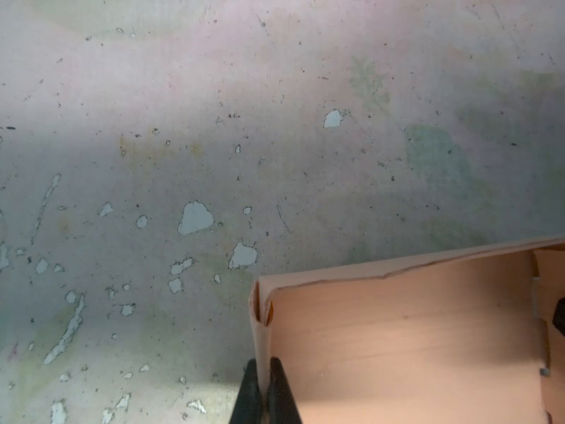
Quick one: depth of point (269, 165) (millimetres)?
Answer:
It's roughly 147 millimetres from the lens.
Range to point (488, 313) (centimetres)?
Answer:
Somewhere near 13.2 centimetres.
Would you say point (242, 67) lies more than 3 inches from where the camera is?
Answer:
yes
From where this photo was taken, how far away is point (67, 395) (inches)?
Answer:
Roughly 4.6 inches.
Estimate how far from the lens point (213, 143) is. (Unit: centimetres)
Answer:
That's 14.7 centimetres.
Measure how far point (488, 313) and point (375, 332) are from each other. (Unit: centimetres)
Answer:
About 6.1 centimetres apart.
